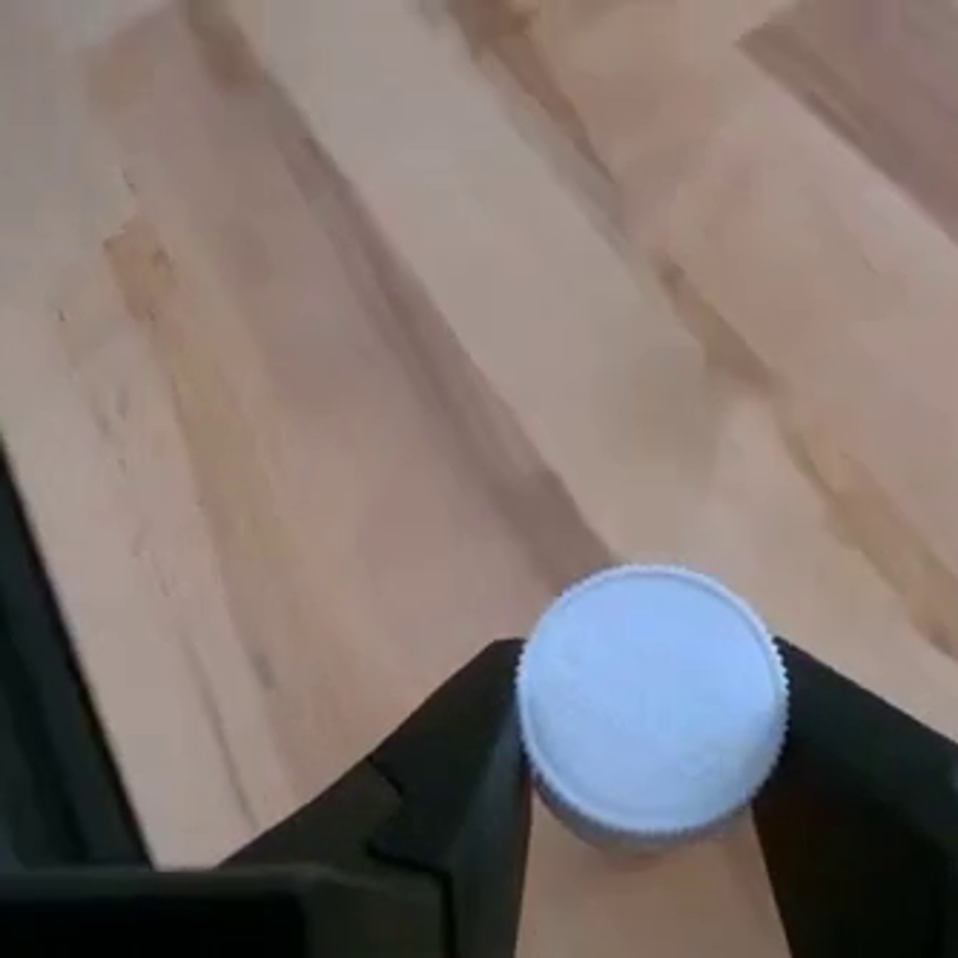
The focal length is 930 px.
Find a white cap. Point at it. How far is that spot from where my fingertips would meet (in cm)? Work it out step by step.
Where the fingertips would meet: pixel (646, 673), depth ~ 10.9 cm
White cap: pixel (652, 704), depth ~ 8.8 cm
Forward = object depth - fingertip depth = 8.8 - 10.9 = -2.1 cm
Right of the fingertips ~ -0.1 cm
Down from the fingertips ~ -0.1 cm
Straight-line distance = sqrt(forward**2 + right**2 + down**2) = sqrt((-2.1)**2 + (-0.1)**2 + (-0.1)**2) = 2.1 cm
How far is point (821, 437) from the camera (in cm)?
16.7
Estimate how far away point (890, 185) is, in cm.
18.4
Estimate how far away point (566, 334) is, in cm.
18.5
